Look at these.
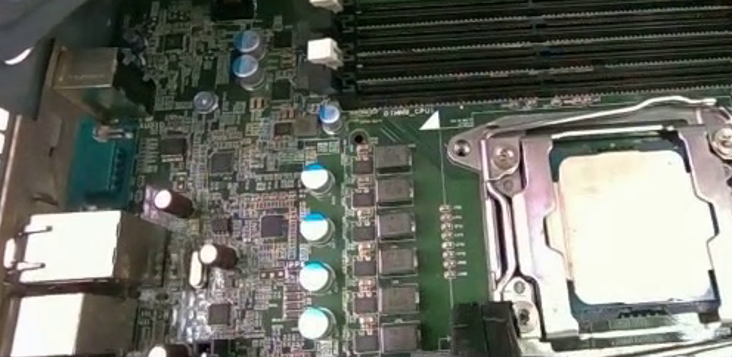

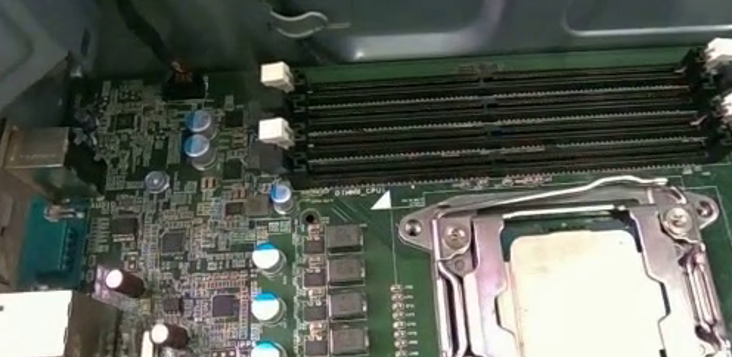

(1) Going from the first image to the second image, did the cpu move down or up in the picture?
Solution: down
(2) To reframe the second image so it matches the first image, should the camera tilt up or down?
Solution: down
